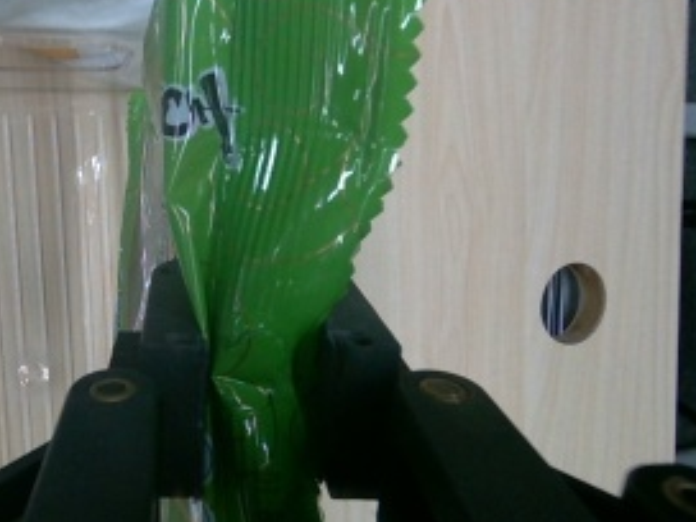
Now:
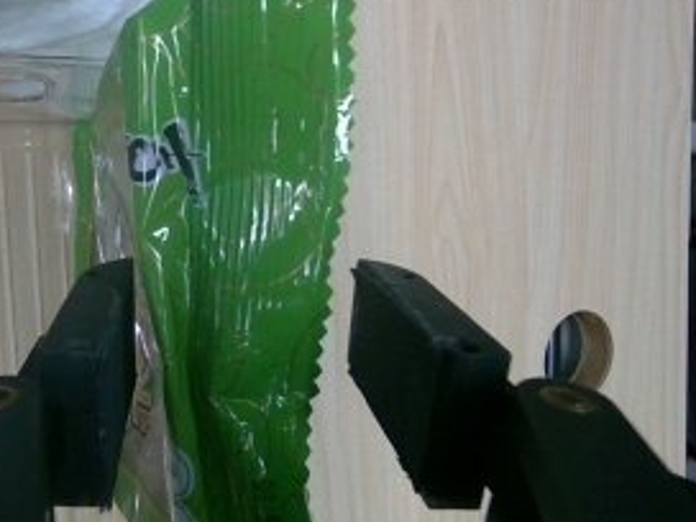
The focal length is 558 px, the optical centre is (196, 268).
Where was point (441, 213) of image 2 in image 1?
[447, 172]
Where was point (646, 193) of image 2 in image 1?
[639, 157]
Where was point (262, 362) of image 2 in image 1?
moved
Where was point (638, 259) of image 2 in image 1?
[631, 218]
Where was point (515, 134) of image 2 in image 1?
[515, 103]
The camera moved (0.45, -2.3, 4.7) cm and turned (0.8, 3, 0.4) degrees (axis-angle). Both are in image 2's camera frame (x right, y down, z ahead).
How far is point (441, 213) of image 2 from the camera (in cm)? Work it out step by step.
In image 1: (447, 172)
Lens distortion: small
Without the rotation = (447, 172) rotated by (-0.8, -3, -0.4) degrees = (411, 180)
Parallax in y = 180 - 213 = -33 px
Pixels from centre = 180 - 268 = -88 px
Depth = (focal length × move down - pixels from centre × move ahead) / parallax = (558 × (-2.3) - (-88) × 4.7) / (-33) = (-1283.4 - (-413.6)) / (-33) = -869.8 / (-33) = 26.4 cm
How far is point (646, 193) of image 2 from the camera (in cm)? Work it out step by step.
In image 1: (639, 157)
Lens distortion: small
Without the rotation = (639, 157) rotated by (-0.8, -3, -0.4) degrees = (591, 166)
Parallax in x = 591 - 646 = -55 px
Pixels from centre = 591 - 196 = 395 px
Depth = (focal length × move right - pixels from centre × move ahead) / parallax = (558 × 0.45 - 395 × 4.7) / (-55) = (251.1 - 1856.5) / (-55) = -1605.4 / (-55) = 29.2 cm
